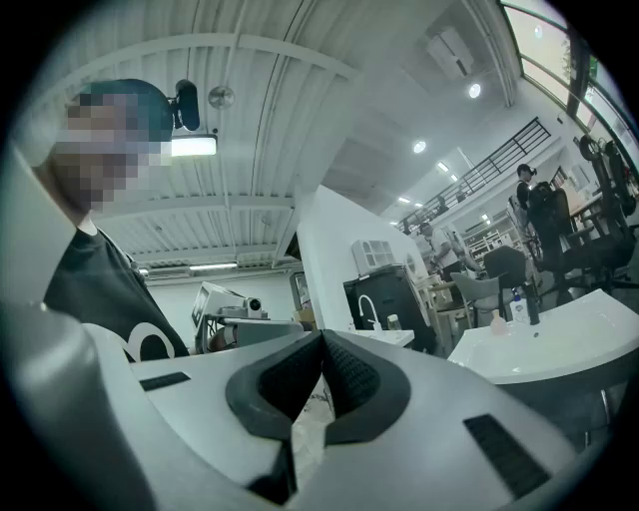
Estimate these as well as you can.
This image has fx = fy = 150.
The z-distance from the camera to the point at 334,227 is three hundred fifteen centimetres.
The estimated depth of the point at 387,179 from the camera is five hundred eighteen centimetres.
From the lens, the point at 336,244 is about two hundred ninety-five centimetres away.
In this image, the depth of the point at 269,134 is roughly one hundred thirty-two centimetres.
